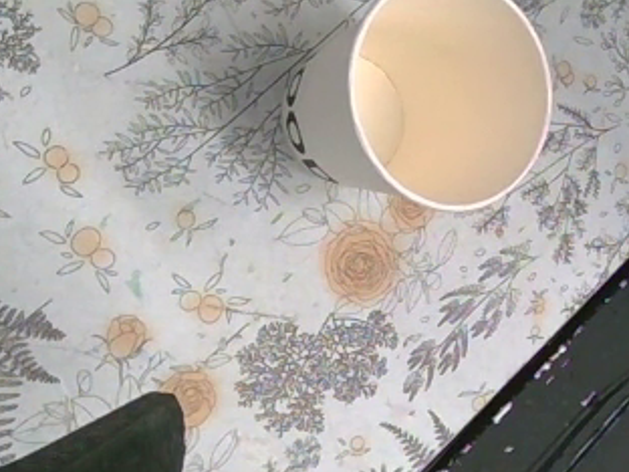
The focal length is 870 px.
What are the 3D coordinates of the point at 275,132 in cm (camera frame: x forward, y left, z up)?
(41.7, 1.6, 4.8)

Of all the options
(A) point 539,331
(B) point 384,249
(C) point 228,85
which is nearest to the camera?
(C) point 228,85

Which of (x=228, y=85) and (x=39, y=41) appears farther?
(x=228, y=85)

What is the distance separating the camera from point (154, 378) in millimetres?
399

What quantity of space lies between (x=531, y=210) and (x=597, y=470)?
0.530 feet

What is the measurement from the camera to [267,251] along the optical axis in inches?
16.41

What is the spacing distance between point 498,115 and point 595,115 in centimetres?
15.4

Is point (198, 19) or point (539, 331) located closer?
point (198, 19)

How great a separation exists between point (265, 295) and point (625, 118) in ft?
0.79

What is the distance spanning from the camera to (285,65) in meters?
0.42

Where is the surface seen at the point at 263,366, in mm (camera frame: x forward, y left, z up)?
(417, 23, -62)

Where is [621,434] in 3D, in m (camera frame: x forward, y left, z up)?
(0.494, -0.184, -0.119)

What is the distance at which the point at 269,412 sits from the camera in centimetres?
41.9

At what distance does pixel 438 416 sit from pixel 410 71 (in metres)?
0.18

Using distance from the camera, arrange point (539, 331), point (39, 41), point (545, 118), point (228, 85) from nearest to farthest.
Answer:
1. point (545, 118)
2. point (39, 41)
3. point (228, 85)
4. point (539, 331)

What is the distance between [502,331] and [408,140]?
119 millimetres

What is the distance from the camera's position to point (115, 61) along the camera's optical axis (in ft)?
1.28

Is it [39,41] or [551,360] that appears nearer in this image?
[39,41]

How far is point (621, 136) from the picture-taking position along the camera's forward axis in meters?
0.49

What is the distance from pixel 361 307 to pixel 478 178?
11.1 cm

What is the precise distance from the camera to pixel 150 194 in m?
0.40

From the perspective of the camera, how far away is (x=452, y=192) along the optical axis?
351 millimetres

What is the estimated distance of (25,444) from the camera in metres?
0.38
